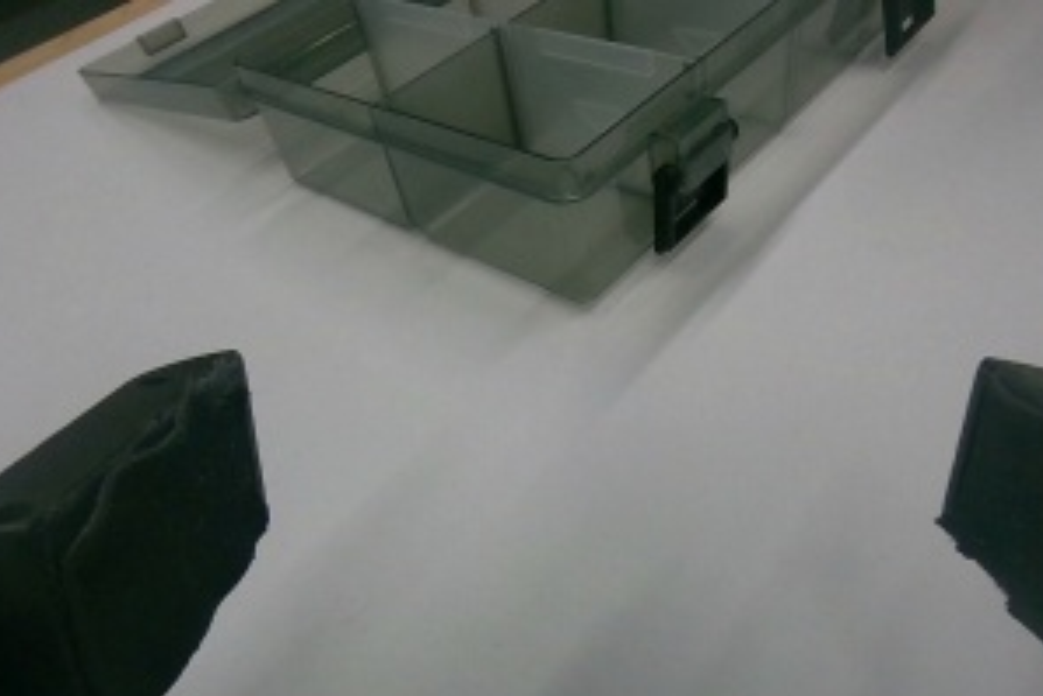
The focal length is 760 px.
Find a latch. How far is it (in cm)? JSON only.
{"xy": [694, 138], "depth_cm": 17.3}
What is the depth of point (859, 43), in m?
0.246
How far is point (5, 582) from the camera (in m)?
0.063
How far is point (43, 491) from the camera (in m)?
0.066
